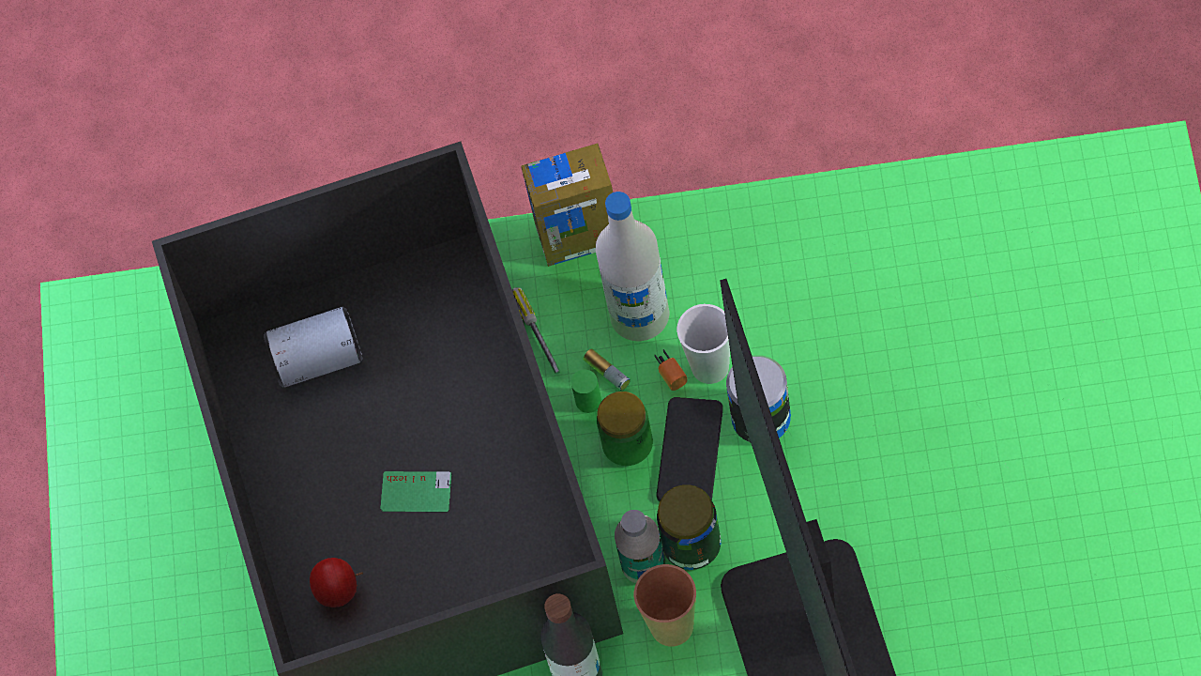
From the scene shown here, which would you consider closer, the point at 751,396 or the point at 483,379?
the point at 751,396

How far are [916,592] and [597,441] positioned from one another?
0.445 metres

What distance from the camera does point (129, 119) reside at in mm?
5451

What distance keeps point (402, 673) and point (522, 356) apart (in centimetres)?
44.6

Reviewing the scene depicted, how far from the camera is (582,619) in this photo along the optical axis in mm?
4139

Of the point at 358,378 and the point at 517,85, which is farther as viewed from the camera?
the point at 517,85

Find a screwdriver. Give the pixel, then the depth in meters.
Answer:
(531, 322), 4.473 meters

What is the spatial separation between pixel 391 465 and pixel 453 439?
0.084 metres

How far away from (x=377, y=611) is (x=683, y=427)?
17.44 inches

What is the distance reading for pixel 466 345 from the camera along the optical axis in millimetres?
4478

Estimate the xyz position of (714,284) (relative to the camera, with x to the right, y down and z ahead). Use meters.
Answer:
(0.145, -0.067, 4.485)

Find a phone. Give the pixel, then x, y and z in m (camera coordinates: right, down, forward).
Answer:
(690, 444), at (0.111, 0.132, 4.383)

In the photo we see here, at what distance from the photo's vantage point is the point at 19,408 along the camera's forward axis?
525.1 centimetres

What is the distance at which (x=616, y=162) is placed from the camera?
533.5cm

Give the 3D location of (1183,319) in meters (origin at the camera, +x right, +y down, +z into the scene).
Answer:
(0.727, -0.023, 4.401)

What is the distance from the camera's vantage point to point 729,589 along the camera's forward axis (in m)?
4.291

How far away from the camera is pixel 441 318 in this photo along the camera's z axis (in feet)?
14.759

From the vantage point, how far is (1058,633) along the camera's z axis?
13.900 ft

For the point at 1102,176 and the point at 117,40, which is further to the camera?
the point at 117,40
